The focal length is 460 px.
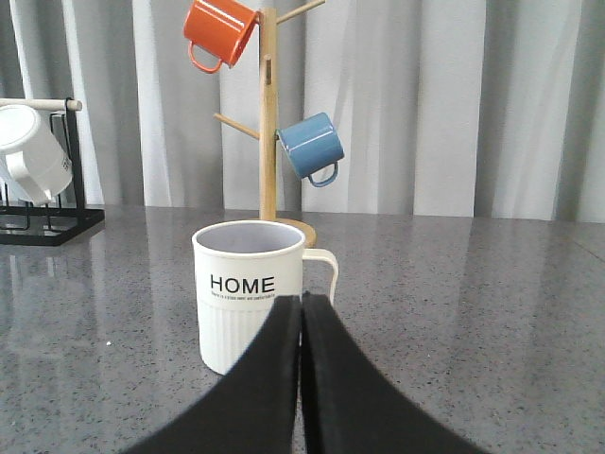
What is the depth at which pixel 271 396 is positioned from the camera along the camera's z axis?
2.89 inches

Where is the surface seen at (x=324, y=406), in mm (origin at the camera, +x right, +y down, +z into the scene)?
(4, 28, 69)

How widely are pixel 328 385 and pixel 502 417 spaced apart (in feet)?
0.939

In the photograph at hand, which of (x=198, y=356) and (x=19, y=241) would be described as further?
(x=19, y=241)

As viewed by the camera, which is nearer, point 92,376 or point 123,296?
point 92,376

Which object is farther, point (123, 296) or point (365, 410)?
point (123, 296)

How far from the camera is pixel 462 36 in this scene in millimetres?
686

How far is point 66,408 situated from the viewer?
309mm

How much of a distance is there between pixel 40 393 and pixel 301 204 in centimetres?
52.3

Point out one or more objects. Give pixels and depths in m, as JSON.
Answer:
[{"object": "cup", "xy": [248, 288], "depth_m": 0.316}]

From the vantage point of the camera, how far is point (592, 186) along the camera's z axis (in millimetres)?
755

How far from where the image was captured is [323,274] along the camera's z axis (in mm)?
527

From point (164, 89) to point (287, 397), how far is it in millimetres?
718

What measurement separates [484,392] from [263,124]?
0.396 metres

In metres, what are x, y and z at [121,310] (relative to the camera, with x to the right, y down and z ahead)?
(-0.166, 0.088, 0.438)

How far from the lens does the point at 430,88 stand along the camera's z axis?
2.360ft

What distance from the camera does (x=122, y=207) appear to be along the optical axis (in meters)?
0.779

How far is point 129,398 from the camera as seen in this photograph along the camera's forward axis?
0.320 meters
